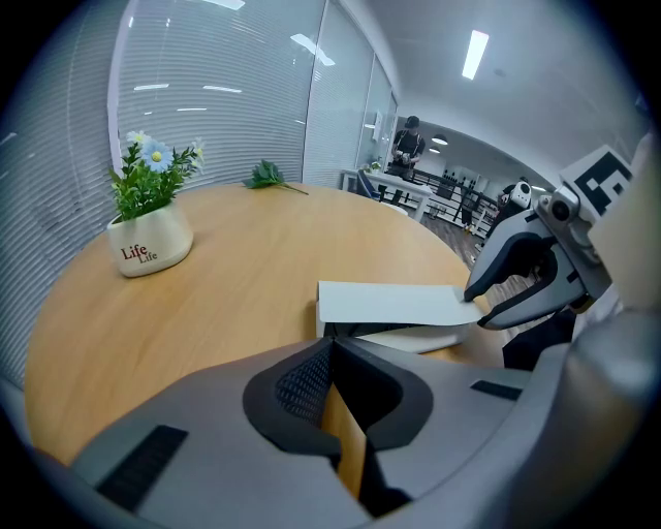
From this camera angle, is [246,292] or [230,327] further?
[246,292]

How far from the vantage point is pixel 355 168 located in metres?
2.023

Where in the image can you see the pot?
[152, 244]

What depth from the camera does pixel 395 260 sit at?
0.818 feet

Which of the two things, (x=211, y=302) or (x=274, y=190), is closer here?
(x=211, y=302)

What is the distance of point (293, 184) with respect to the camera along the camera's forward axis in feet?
2.194

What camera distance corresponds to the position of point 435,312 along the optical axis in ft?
0.393

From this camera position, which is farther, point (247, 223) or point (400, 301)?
point (247, 223)

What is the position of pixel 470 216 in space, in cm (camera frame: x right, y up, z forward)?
(360.6, 124.3, 313.8)

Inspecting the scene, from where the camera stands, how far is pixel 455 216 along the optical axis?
131.93 inches

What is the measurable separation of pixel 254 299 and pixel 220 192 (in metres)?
0.556

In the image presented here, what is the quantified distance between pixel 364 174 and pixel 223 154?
99.9 cm

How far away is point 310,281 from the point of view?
0.187 m

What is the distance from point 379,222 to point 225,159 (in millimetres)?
828

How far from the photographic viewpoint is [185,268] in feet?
0.559

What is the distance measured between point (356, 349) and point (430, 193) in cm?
179.5

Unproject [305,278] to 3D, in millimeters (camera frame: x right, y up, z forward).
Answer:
(-31, -17, 190)

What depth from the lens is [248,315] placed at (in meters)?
0.137
